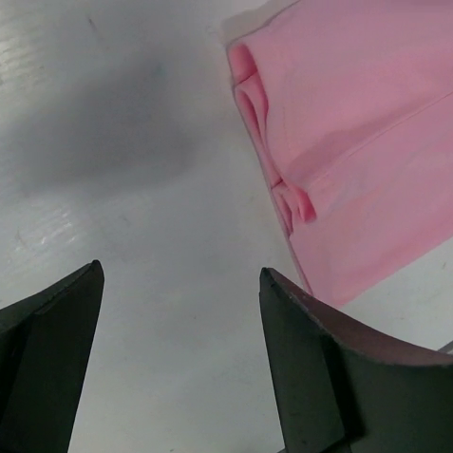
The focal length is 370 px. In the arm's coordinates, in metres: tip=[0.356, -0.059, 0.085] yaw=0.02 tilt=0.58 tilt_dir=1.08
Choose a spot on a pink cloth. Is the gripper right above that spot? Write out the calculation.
Pink cloth: pixel (368, 99)
Where the gripper would land: (147, 215)
Gap right in the picture: about 0.140 m
Gap up in the picture: about 0.062 m
Picture right, in the arm's axes = (cos(yaw), sin(yaw)) = (cos(0.02), sin(0.02)) = (1.000, 0.020)
Picture up, in the arm's axes = (-sin(yaw), cos(yaw)) = (-0.020, 1.000)
Move = gap right * picture right + gap up * picture up = 0.140 * (1.000, 0.020) + 0.062 * (-0.020, 1.000) = (0.139, 0.065) m
New position = tip + move = (0.356, -0.059) + (0.139, 0.065) = (0.495, 0.006) m
Length of the move = sqrt(0.139^2 + 0.065^2) = 0.153 m
Lined up (within 0.02 m)? 0.153 >= 0.02, so no
